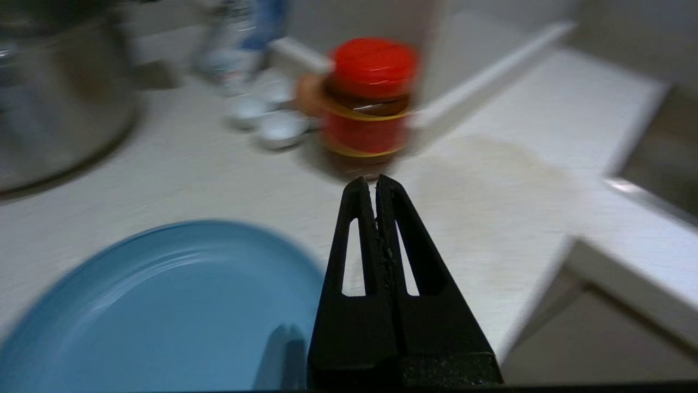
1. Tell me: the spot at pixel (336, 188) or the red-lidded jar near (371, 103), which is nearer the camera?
the red-lidded jar near (371, 103)
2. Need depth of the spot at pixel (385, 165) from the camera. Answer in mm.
I'd say 340 millimeters.
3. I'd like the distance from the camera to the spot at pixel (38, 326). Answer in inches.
9 inches.
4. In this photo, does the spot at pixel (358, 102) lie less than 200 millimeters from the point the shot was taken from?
no
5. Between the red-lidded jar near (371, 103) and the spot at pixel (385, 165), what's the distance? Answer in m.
Estimated: 0.07 meters.
